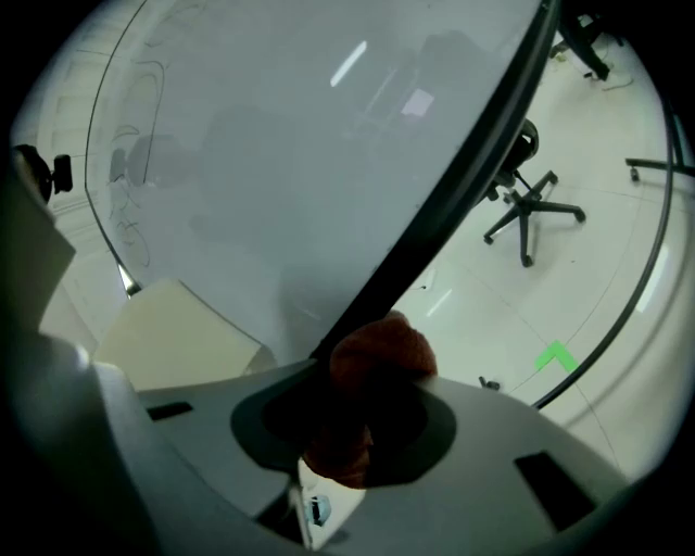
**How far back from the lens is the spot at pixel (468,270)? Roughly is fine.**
96 cm

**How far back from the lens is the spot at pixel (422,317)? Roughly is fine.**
115 cm

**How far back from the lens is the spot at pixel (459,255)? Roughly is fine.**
110 cm

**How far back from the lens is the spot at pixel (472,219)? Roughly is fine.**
112 cm

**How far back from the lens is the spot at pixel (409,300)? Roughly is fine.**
140 cm

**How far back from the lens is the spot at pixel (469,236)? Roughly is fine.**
109 cm

